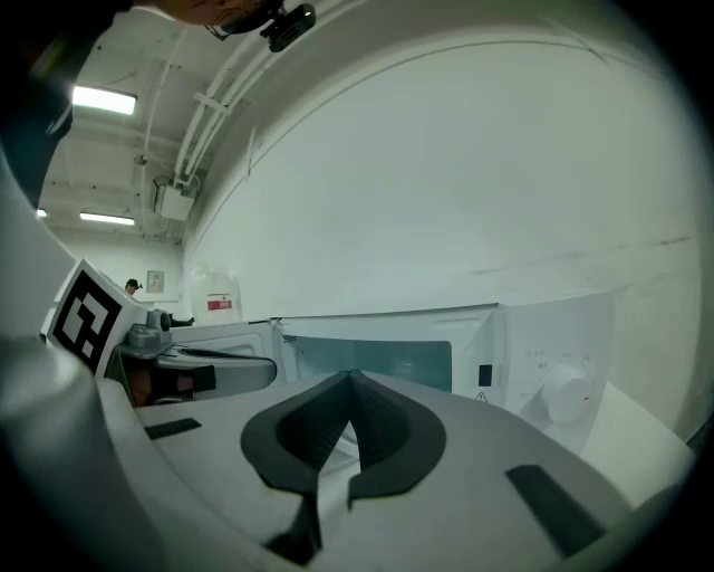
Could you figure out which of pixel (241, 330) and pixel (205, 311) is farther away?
pixel (205, 311)
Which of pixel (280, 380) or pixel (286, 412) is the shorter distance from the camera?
pixel (286, 412)
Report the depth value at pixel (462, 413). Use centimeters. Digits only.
5.3
